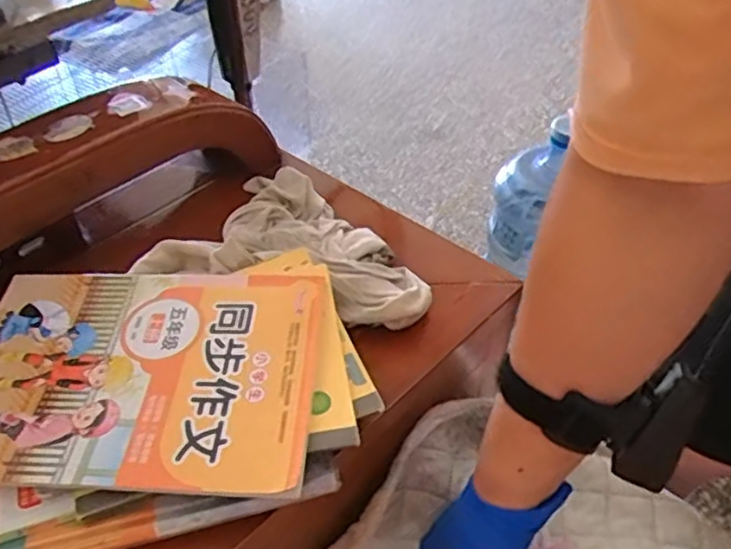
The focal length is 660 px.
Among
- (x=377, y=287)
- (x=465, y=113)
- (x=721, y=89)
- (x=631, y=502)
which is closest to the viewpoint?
(x=721, y=89)

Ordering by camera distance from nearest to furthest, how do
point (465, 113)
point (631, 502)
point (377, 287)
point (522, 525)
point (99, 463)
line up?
point (99, 463) < point (522, 525) < point (377, 287) < point (631, 502) < point (465, 113)

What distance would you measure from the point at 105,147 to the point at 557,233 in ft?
1.151

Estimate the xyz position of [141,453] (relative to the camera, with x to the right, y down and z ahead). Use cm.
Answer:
(-13.0, 10.3, 37.4)

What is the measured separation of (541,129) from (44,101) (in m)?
1.181

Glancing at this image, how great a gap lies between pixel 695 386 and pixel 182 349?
0.306 metres

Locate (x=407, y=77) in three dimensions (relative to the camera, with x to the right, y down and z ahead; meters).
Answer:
(0.116, -0.548, 1.843)

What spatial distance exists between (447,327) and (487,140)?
47.49 inches

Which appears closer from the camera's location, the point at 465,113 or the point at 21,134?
the point at 21,134

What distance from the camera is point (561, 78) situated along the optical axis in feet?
5.741

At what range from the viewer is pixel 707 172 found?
0.284m

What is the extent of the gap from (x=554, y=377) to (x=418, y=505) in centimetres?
20.2

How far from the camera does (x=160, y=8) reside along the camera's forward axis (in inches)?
84.42

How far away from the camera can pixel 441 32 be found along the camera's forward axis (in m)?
2.009

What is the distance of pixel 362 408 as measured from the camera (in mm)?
409

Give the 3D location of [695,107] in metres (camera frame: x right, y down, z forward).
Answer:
(0.124, -0.063, 0.257)

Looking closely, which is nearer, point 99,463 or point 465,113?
point 99,463

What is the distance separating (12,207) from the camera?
45.7 centimetres

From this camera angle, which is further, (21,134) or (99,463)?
(21,134)

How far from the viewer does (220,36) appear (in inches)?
31.27

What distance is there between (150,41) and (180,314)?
6.220 feet

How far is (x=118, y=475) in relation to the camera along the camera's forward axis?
36.1 centimetres

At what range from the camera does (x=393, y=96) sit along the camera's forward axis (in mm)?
1787
